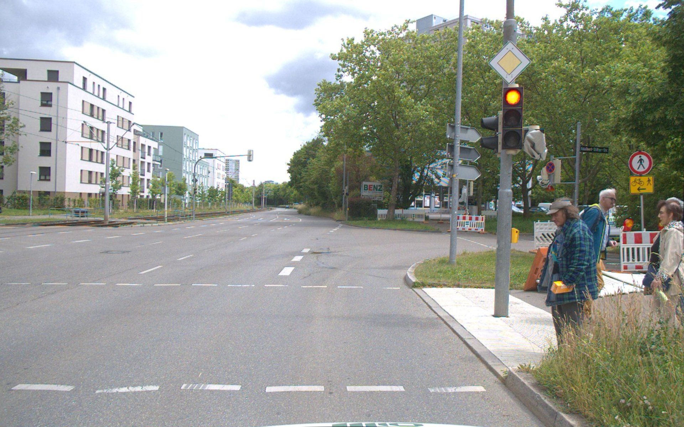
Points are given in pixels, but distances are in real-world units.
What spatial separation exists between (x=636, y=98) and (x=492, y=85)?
70.7 ft

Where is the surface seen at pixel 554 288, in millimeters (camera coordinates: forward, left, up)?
(5769, -2076, -751)

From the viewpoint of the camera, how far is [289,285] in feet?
36.2

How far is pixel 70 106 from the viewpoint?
2774 inches

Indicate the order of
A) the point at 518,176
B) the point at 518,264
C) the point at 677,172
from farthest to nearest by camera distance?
the point at 518,176
the point at 677,172
the point at 518,264

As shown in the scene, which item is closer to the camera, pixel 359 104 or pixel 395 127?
pixel 359 104

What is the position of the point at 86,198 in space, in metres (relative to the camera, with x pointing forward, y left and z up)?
(76.43, 34.66, 1.45)

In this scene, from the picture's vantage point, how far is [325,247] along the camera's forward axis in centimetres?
2111

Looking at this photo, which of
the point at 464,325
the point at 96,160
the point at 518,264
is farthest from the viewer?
the point at 96,160

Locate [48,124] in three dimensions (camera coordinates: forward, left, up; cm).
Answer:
(7018, 3654, 995)

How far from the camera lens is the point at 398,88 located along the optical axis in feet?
132

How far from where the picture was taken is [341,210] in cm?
6084

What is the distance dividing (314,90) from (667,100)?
3079 cm

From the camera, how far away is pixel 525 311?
333 inches

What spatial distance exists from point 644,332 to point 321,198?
75435 mm

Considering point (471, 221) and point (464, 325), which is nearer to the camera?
point (464, 325)

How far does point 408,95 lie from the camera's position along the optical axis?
45.9m

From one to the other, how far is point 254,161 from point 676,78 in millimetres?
40935

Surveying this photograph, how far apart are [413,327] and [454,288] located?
351cm

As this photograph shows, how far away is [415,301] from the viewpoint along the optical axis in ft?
31.2

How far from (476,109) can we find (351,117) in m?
12.1

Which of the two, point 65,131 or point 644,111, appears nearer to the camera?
point 644,111

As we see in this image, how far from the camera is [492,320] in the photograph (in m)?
7.68
